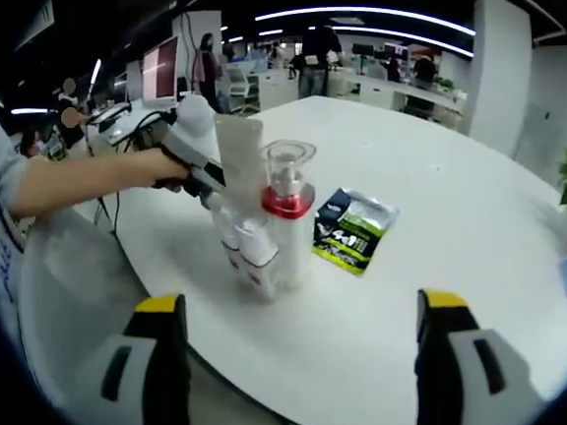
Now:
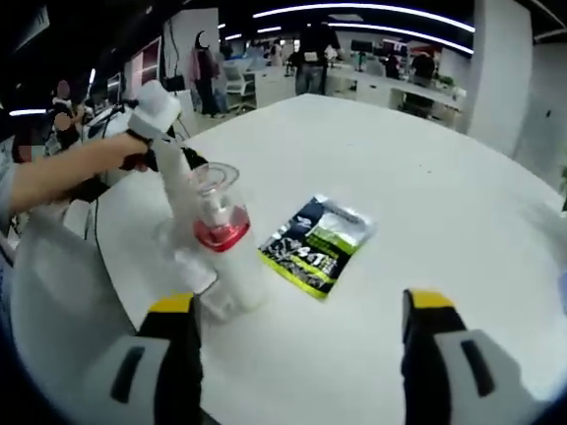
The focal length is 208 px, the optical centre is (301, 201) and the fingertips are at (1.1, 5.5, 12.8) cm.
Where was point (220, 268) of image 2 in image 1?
[283, 241]
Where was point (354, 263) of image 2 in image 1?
[383, 245]
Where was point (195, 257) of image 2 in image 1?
[261, 227]
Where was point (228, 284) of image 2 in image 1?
[285, 260]
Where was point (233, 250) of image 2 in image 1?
[299, 222]
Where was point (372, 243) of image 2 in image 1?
[396, 227]
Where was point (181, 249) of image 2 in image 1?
[248, 219]
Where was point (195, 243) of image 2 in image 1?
[263, 213]
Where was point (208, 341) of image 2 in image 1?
[253, 323]
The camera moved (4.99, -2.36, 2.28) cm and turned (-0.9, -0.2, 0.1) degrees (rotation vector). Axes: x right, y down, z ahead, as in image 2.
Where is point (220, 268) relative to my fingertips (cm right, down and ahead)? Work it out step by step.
Match in image 1: (283, 241)
Lens distortion: too large to triangulate
Depth ≈ 14.7 cm
Right of the camera ≈ -6.3 cm
Down from the camera ≈ 5.2 cm
From the fingertips = (right, down, depth) - fingertips = (-6.3, 5.2, 14.7) - (1.1, 5.5, 12.8) = (-7.4, -0.3, 1.9) cm
If I closed now, would that point be between the fingertips? no
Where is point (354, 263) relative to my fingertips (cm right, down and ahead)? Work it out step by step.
Match in image 1: (383, 245)
Lens distortion: too large to triangulate
Depth ≈ 25.7 cm
Right of the camera ≈ 6.9 cm
Down from the camera ≈ 8.1 cm
From the fingertips = (right, down, depth) - fingertips = (6.9, 8.1, 25.7) - (1.1, 5.5, 12.8) = (5.8, 2.6, 12.9) cm
If I closed now, would that point be between the fingertips? no
